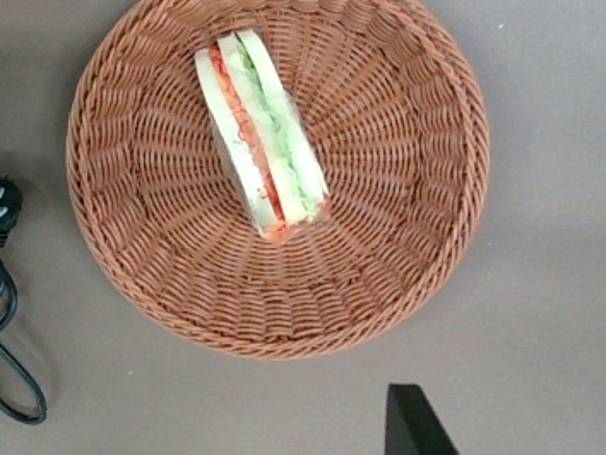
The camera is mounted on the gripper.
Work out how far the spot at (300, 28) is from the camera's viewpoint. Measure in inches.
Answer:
Approximately 18.4 inches
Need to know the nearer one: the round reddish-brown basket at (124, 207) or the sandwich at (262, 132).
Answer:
The sandwich
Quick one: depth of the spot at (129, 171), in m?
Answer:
Approximately 0.501 metres
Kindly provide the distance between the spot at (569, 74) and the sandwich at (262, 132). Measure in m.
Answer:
Approximately 0.244 metres
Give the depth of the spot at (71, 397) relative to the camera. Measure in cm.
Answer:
Approximately 58.3 centimetres
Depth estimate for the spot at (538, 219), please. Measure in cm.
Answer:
Approximately 53.9 centimetres
